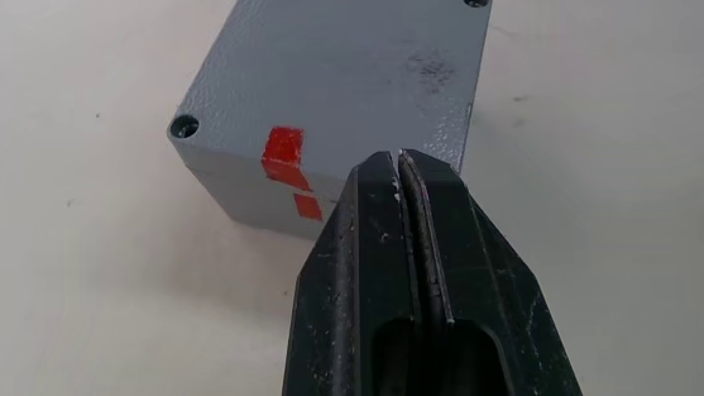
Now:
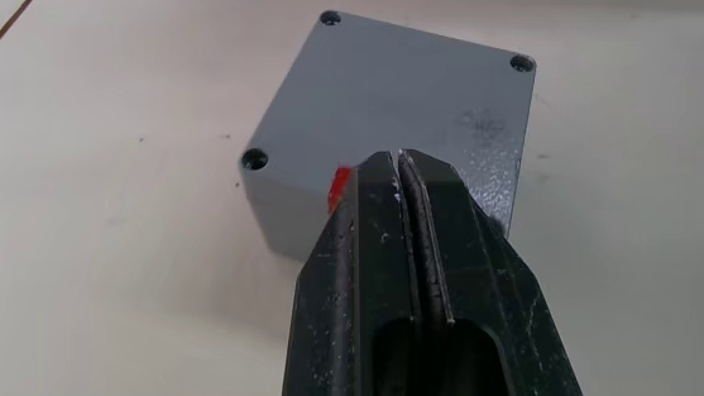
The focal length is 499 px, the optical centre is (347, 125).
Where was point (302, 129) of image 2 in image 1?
[235, 90]
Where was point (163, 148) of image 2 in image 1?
[120, 122]
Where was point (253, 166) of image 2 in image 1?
[185, 134]
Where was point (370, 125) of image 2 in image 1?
[309, 80]
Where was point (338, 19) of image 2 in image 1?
out of view
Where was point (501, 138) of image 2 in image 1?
[451, 82]
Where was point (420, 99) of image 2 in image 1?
[363, 47]
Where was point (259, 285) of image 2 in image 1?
[221, 255]
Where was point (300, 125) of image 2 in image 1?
[233, 86]
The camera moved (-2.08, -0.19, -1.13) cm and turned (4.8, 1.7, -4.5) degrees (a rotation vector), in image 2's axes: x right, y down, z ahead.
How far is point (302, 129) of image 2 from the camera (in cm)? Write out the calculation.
Same point in image 1: (235, 90)
Lens distortion: small
Corrected for the turn = (235, 90) rotated by (-4.8, -1.7, 4.5) degrees = (221, 122)
Shift in x = 221 - 302 = -81 px
Pixels from centre = 221 - 347 = -126 px
Depth = (focal length × move right - pixels from centre × move ahead) / shift = (499 × (-2.08) - (-126) × (-1.13)) / (-81) = (-1037.92 - 142.38) / (-81) = -1180.3 / (-81) = 14.6 cm
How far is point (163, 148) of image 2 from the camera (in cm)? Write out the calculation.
Same point in image 1: (120, 122)
Lens distortion: small
Corrected for the turn = (120, 122) rotated by (-4.8, -1.7, 4.5) degrees = (101, 145)
Shift in x = 101 - 163 = -62 px
Pixels from centre = 101 - 347 = -246 px
Depth = (focal length × move right - pixels from centre × move ahead) / shift = (499 × (-2.08) - (-246) × (-1.13)) / (-62) = (-1037.92 - 277.98) / (-62) = -1315.9 / (-62) = 21.2 cm
